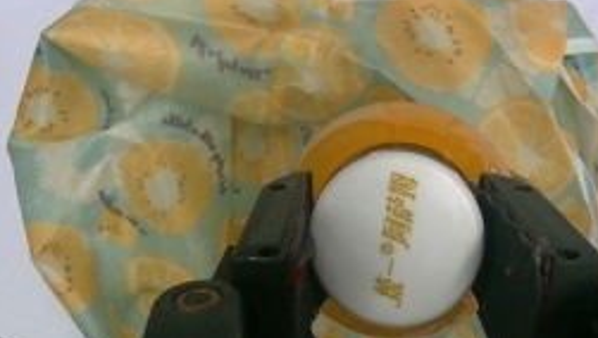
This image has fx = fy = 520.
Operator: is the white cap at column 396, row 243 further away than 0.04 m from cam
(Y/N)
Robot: Y
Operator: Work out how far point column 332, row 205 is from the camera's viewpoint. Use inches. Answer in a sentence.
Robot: Looking through the camera, point column 332, row 205 is about 3.8 in away.
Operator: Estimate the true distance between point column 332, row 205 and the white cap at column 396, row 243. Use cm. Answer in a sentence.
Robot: The distance of point column 332, row 205 from the white cap at column 396, row 243 is about 1.4 cm.
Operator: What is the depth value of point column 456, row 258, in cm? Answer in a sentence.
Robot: Point column 456, row 258 appears at a camera distance of 9.1 cm.
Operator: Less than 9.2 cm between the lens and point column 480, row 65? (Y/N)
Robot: N
